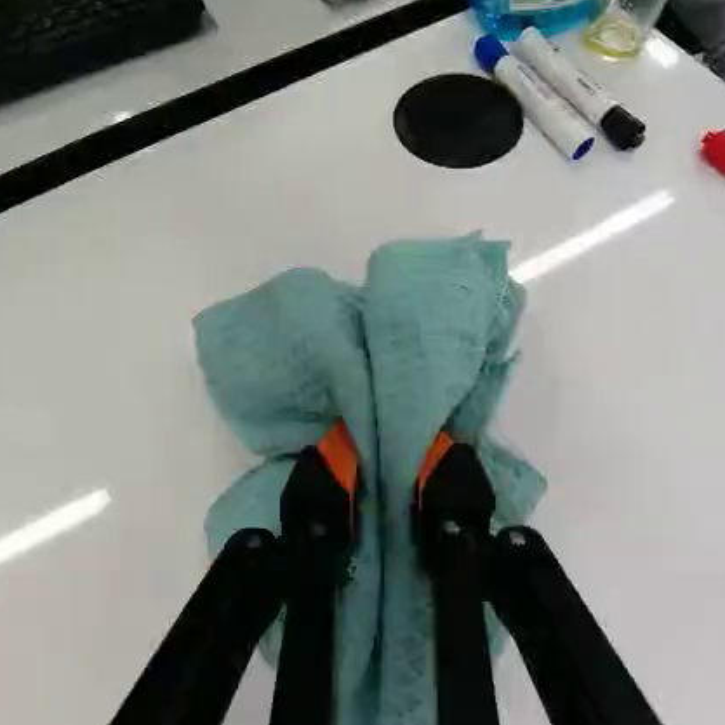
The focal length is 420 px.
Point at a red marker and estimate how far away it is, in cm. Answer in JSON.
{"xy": [724, 148], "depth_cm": 26.0}
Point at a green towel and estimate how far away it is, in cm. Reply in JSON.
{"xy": [399, 355], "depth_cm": 13.4}
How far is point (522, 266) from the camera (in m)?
0.248
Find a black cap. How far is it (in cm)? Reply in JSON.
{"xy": [623, 129], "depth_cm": 26.7}
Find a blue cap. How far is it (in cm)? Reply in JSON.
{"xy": [487, 47], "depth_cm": 29.5}
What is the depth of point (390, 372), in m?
0.132
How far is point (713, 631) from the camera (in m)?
0.179
